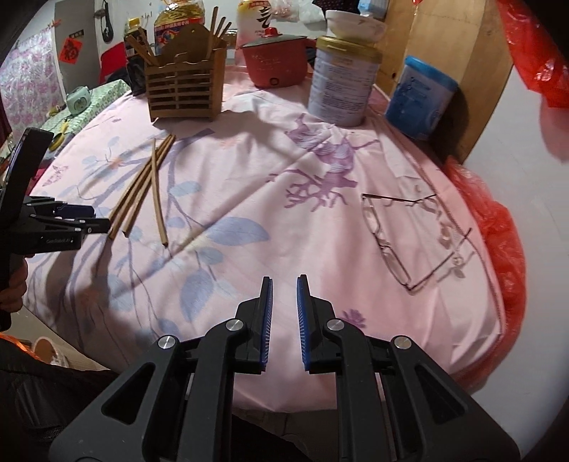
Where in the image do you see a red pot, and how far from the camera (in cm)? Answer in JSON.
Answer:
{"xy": [275, 60], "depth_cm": 39.3}

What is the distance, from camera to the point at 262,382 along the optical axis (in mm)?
140

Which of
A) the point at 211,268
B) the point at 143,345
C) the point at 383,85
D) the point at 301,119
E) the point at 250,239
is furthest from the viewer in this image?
the point at 383,85

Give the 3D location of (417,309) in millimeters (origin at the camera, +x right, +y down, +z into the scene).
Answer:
(135, 83, 182)

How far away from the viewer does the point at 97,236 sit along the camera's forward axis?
19.7 centimetres

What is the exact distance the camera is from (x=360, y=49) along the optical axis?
263 millimetres

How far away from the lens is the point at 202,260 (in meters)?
0.199

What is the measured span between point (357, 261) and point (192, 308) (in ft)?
0.531

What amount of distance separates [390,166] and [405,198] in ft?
0.219

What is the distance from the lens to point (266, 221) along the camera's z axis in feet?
0.773

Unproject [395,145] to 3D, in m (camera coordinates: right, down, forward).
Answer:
(0.198, -0.147, 0.339)

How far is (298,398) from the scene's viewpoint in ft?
0.448

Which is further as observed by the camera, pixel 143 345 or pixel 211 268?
pixel 211 268

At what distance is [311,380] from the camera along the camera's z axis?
14.1 centimetres

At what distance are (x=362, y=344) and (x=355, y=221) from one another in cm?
19.3

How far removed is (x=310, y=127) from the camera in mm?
371

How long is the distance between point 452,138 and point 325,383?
1.668 feet

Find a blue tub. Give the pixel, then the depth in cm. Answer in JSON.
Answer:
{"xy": [420, 95], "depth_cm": 32.1}

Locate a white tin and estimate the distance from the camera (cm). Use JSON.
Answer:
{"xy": [341, 82], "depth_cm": 32.3}

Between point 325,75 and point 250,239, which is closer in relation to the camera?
point 250,239

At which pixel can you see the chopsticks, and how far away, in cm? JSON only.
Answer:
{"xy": [142, 192], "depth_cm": 24.4}

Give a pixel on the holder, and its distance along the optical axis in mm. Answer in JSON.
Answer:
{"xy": [183, 89], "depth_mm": 305}
